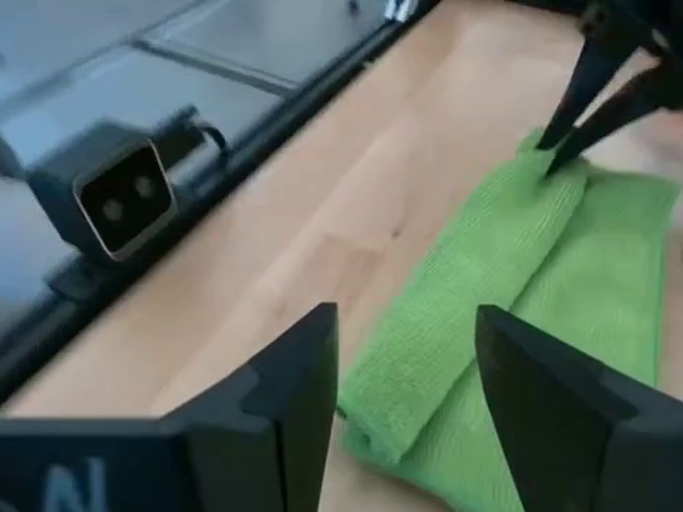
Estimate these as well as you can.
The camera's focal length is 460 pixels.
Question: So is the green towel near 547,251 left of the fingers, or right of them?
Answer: right

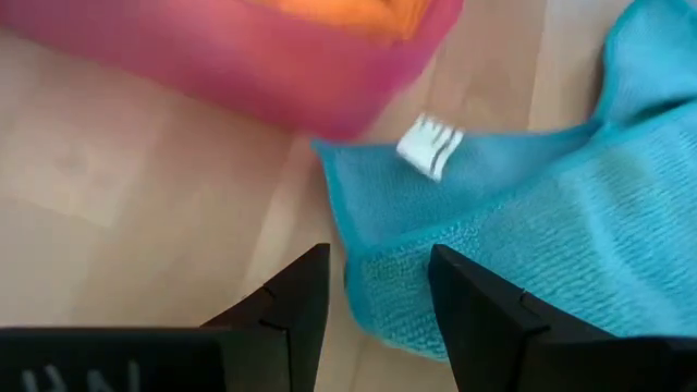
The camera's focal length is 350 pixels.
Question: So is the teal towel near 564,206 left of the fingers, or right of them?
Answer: right

